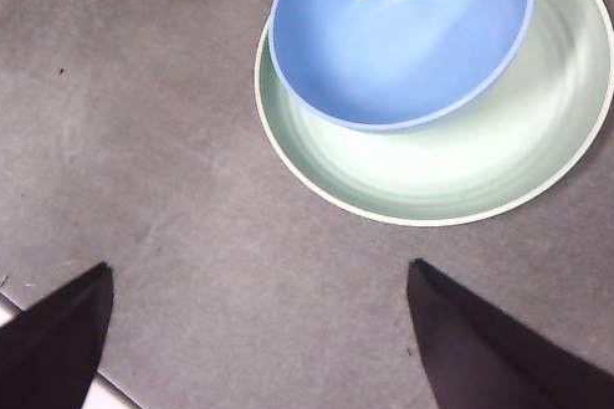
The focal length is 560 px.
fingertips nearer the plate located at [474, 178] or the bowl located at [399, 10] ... The plate.
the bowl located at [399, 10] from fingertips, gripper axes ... Right: 8.7 cm, up: 2.4 cm, forward: 25.1 cm.
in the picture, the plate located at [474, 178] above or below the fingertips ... Above.
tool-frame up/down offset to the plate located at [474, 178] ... Down: 6.0 cm.
